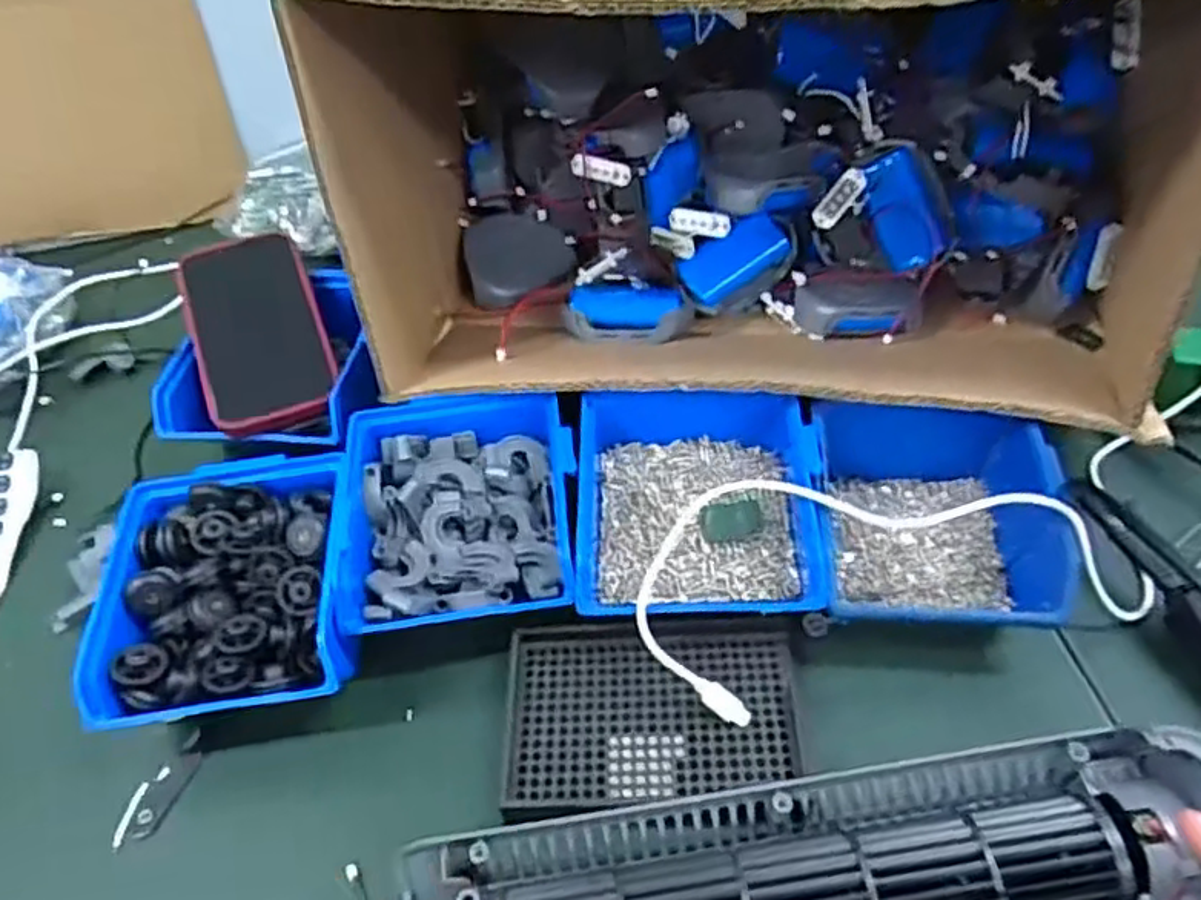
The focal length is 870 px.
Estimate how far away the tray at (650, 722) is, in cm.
40.7
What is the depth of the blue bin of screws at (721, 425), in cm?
45.5
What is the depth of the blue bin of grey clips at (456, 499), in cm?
46.2
